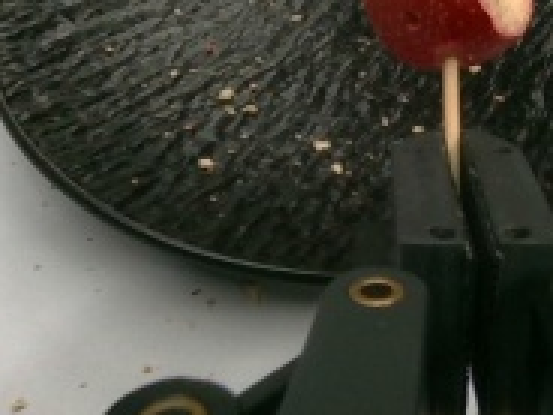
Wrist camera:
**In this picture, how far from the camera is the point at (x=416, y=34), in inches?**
The camera is 3.6 in from the point at (x=416, y=34).

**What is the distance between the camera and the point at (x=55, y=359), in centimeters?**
Its depth is about 16.3 cm.

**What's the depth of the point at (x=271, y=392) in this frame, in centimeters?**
It's roughly 7.2 cm from the lens.

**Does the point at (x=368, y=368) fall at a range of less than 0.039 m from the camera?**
No

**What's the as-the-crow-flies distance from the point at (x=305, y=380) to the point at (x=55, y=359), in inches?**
4.6 in or so.

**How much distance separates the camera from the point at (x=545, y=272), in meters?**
Maybe 0.073 m.

